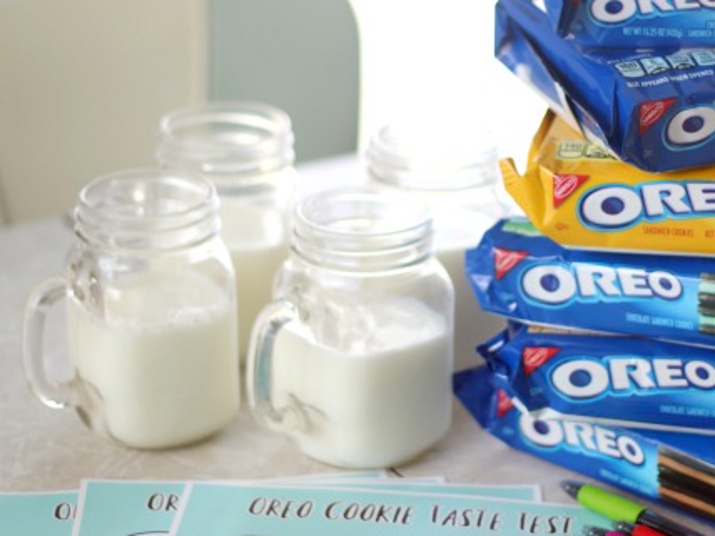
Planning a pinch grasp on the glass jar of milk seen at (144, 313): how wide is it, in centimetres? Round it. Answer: 10 centimetres
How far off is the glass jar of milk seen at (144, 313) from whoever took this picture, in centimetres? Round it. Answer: Estimated at 105 centimetres.
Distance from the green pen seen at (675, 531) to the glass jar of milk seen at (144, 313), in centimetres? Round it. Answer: About 27 centimetres, straight-line.
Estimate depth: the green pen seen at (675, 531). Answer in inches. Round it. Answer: Around 39 inches.
